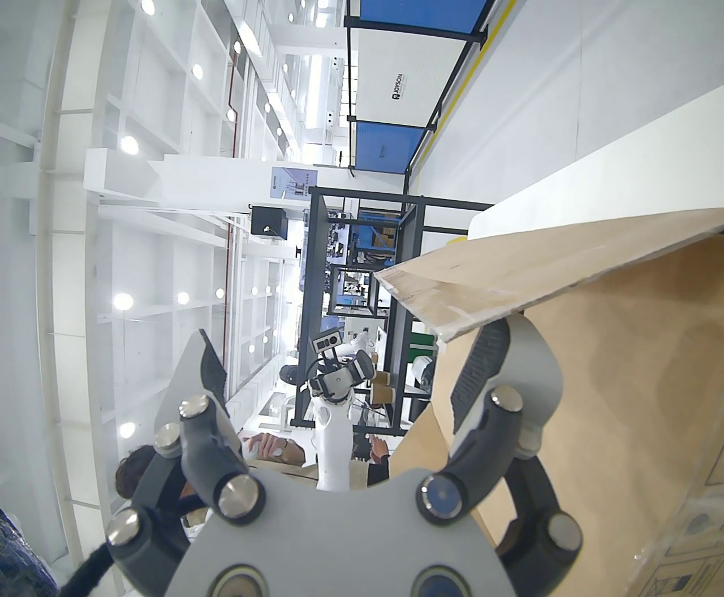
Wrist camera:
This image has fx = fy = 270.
From where the camera stands, is the spot at pixel (278,191) or the spot at pixel (348,375) closer?
Answer:
the spot at pixel (348,375)
Does the camera see the spot at pixel (350,512) from a shorter distance than the spot at pixel (92,178)?
Answer:
yes
how far away is the spot at pixel (309,176) from the spot at pixel (197,448)
Use cm.
Answer:
399.7 centimetres
Which has the larger depth value, the spot at pixel (197,448) or the spot at pixel (309,176)?
Answer:
the spot at pixel (309,176)
How far does the spot at pixel (334,411) lie from the point of view of this shot? Use cm.
Answer:
60.0 centimetres
How long would a straight line from the spot at pixel (350,512) to the spot at pixel (348,375) be? Use cm.
Answer:
49.3 centimetres
